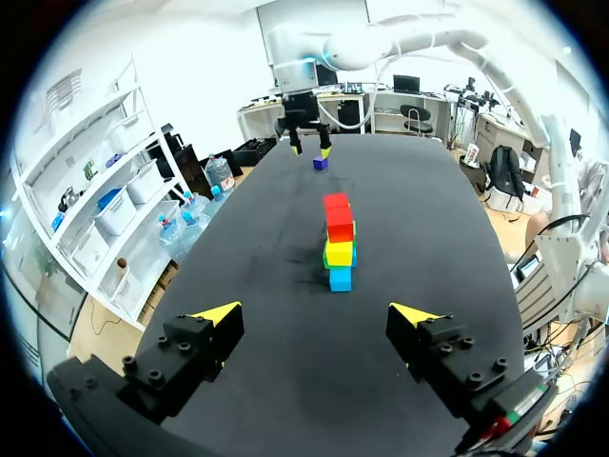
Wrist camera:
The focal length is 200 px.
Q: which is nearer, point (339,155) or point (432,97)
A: point (339,155)
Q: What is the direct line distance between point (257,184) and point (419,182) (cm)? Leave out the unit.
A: 45.2
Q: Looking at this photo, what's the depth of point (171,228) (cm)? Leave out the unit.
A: 111.6
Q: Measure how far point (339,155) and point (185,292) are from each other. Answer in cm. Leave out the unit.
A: 57.7
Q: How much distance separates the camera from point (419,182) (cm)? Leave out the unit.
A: 45.9
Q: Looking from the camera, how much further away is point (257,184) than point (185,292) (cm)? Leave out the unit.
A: 23.8
